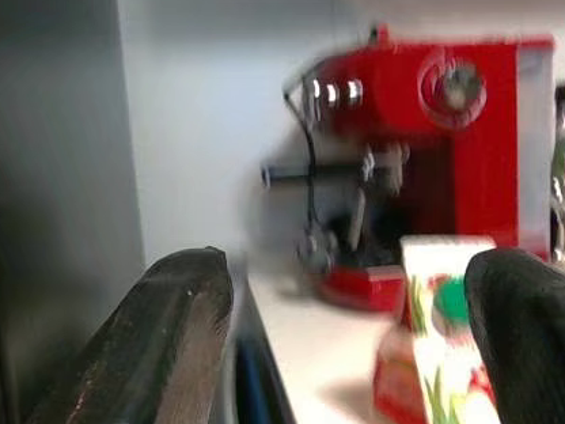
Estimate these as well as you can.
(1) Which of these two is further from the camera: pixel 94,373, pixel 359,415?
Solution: pixel 359,415
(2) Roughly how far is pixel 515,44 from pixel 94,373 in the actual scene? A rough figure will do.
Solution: approx. 588 millimetres
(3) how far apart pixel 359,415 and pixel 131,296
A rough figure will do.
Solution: approx. 332 millimetres
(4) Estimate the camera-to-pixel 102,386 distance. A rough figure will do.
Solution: approx. 62 millimetres
